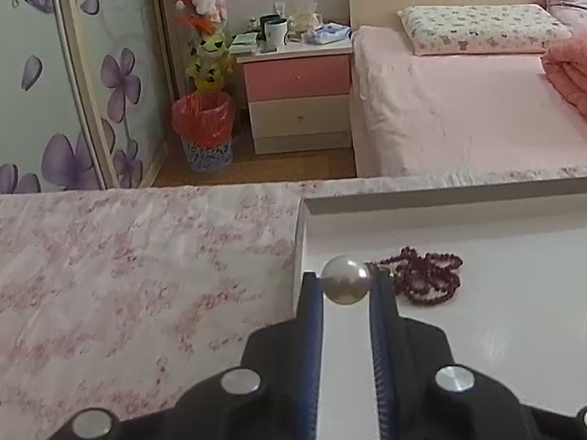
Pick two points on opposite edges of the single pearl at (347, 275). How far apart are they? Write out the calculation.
Real span ≈ 1.3 cm
Edge pixels: (335, 304), (354, 260)
Span in the image = √((354 - 335)² + (304 - 260)²) = 48 px
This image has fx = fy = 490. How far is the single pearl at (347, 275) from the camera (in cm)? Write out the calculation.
Depth = focal length · real span / span in the image = 490 · 1.3 / 48 = 13.3 cm
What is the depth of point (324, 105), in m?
2.02
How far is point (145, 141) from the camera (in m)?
1.94
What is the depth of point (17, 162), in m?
1.06
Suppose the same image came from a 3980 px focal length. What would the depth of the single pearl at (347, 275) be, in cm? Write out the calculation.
Depth = focal length · real span / span in the image = 3980 · 1.3 / 48 = 107.8 cm
